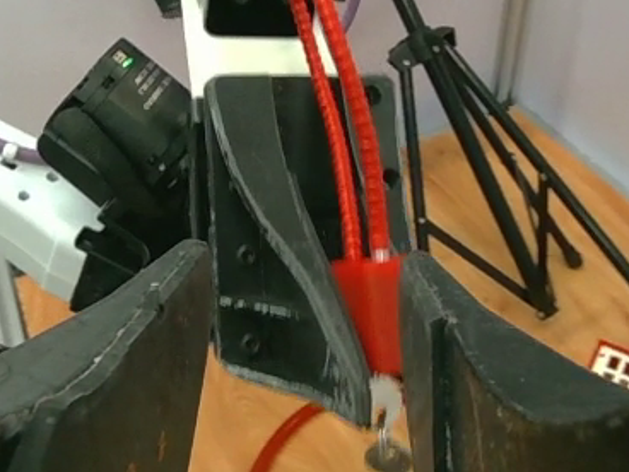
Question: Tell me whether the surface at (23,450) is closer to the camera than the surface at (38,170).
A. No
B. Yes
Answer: B

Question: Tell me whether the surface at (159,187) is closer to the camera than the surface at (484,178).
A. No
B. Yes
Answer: B

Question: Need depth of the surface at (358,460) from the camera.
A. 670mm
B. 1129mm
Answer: A

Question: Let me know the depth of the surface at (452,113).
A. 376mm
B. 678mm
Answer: B

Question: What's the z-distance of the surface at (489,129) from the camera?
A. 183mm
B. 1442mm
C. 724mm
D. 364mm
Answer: C

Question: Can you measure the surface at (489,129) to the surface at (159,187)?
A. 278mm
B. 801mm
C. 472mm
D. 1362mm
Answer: C

